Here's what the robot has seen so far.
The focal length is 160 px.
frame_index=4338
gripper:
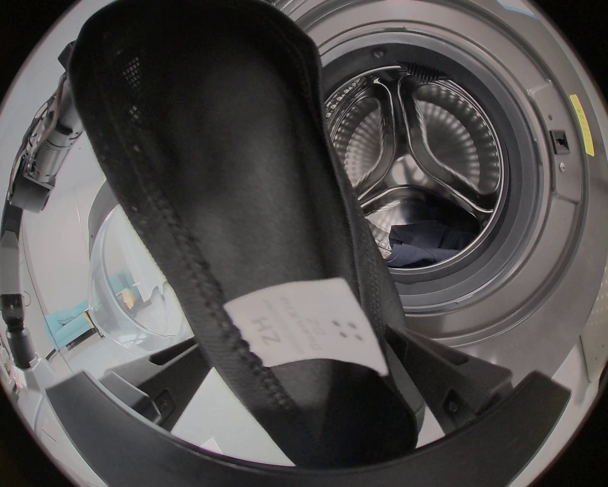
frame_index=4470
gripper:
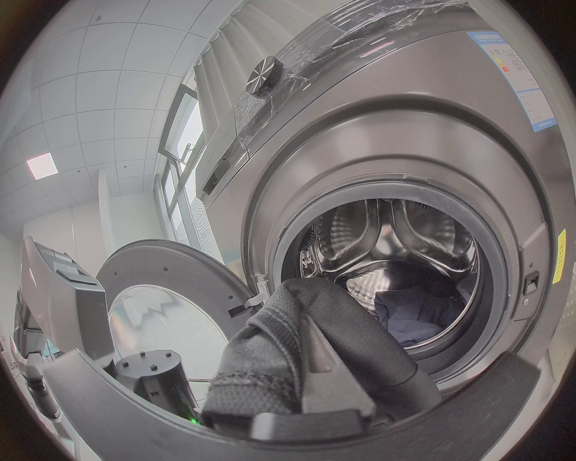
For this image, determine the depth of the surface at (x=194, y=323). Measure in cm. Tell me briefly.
Estimated at 22 cm.
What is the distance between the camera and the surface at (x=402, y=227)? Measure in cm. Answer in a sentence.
It's about 34 cm away.
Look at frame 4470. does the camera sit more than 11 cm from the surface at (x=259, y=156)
yes
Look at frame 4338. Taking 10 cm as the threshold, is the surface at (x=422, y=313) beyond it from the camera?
yes
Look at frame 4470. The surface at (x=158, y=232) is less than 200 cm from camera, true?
no
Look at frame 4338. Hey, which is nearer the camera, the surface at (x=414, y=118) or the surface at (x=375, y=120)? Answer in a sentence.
It's the surface at (x=414, y=118).
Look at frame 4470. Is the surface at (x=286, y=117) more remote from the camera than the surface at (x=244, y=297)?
no
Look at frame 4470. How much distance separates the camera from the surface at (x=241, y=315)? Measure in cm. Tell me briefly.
25 cm.
